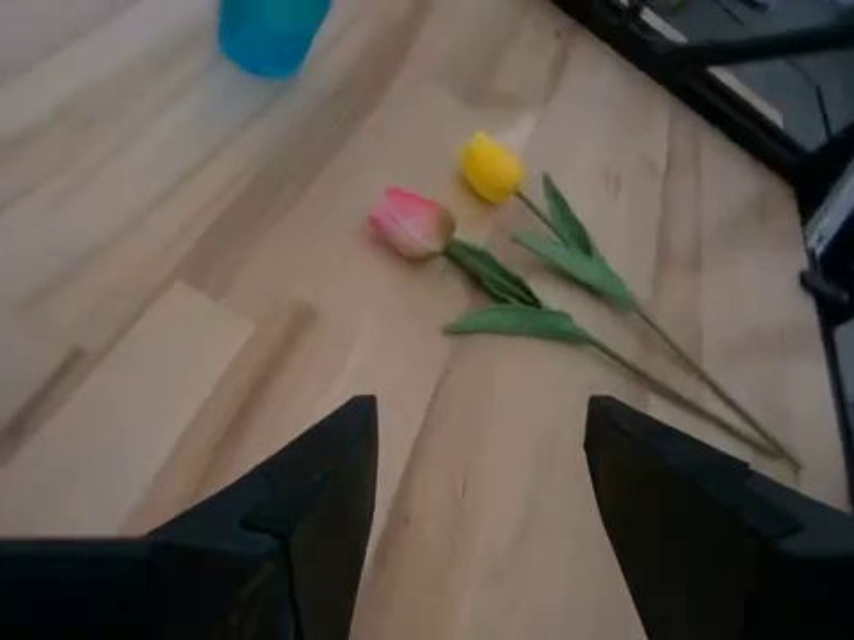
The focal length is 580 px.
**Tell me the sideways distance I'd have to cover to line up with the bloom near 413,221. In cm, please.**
2 cm left

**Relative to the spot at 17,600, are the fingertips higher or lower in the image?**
higher

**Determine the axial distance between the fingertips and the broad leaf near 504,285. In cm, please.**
approximately 24 cm

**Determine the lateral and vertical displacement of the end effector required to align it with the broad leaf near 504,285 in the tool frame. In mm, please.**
32 mm right / 42 mm down

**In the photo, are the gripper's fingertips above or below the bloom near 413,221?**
below

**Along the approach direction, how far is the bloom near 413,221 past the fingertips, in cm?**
approximately 23 cm

